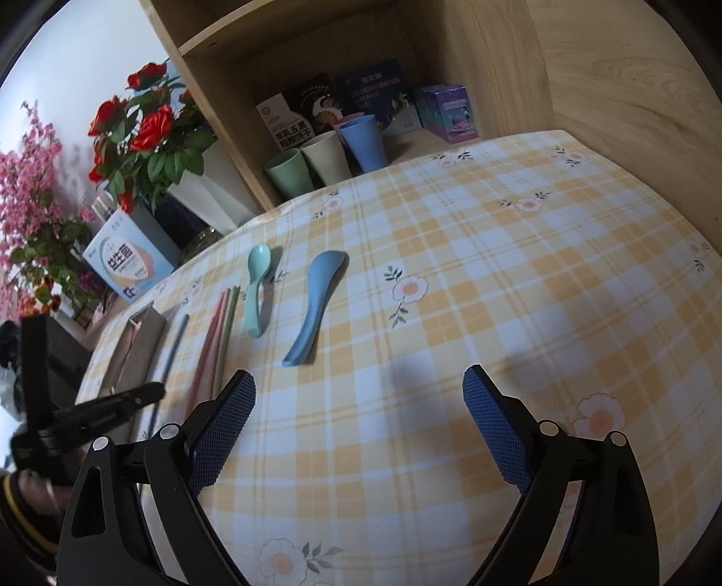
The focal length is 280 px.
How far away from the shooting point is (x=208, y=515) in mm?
149

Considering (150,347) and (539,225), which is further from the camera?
(150,347)

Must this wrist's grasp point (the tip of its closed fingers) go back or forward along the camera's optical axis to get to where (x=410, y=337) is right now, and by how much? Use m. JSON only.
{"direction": "forward", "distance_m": 0.071}

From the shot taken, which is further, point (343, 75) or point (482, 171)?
point (343, 75)

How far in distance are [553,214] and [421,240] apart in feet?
0.476

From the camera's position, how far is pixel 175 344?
0.328m

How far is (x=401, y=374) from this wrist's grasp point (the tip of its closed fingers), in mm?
64

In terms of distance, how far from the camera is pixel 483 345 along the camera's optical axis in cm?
17.2

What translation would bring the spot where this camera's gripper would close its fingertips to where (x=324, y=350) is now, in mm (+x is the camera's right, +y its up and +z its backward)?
(-27, -5, -95)

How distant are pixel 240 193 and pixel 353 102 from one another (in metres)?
0.355

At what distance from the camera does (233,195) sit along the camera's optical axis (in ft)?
1.436

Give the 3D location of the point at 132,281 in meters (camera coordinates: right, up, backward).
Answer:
(-0.640, 0.054, -0.612)

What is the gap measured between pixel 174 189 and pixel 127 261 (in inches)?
14.41

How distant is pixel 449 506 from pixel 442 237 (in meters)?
0.230

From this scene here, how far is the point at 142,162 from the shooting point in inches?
12.11

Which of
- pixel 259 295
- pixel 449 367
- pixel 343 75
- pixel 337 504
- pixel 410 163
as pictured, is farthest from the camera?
pixel 343 75

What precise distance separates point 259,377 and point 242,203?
0.353 metres

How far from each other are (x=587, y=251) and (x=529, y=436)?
0.679ft

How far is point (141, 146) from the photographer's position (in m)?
0.262

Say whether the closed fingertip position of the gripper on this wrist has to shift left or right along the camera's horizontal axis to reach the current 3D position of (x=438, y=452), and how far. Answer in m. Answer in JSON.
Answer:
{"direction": "right", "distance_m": 0.046}

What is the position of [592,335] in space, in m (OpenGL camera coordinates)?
(0.160, -0.024, -0.138)

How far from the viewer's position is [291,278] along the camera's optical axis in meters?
0.311

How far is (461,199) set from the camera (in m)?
0.292

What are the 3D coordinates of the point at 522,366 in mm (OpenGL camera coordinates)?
(105, -42, -150)

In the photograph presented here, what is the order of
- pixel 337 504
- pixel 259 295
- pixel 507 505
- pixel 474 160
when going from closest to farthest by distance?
pixel 507 505, pixel 337 504, pixel 259 295, pixel 474 160

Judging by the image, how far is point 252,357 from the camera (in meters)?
0.251

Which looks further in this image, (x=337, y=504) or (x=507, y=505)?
(x=337, y=504)
